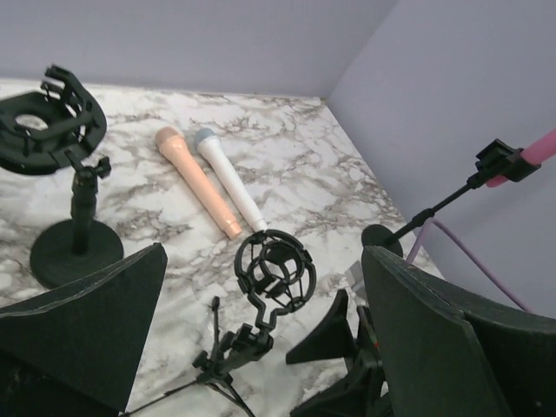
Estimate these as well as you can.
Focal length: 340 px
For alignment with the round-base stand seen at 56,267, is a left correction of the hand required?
Yes
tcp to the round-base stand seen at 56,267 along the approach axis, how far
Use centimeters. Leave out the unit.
13.7
